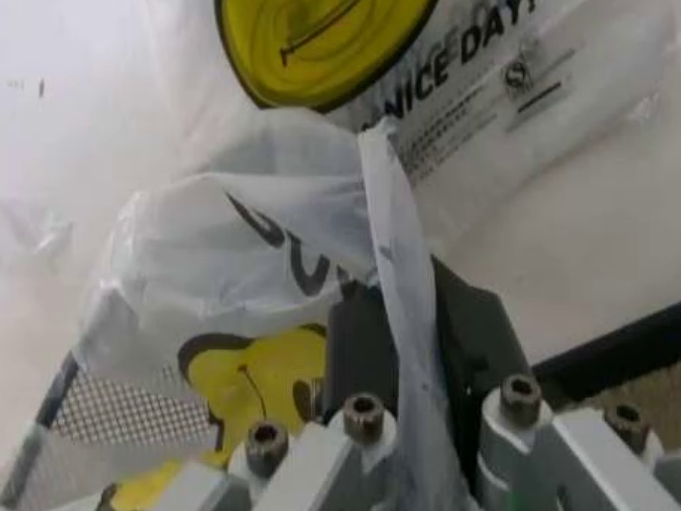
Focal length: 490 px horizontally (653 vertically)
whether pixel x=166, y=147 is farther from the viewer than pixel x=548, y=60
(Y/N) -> Y
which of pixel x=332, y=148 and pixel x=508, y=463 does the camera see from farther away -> pixel x=332, y=148
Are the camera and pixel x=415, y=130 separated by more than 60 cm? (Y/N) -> N
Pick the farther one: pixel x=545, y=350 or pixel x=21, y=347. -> pixel x=21, y=347
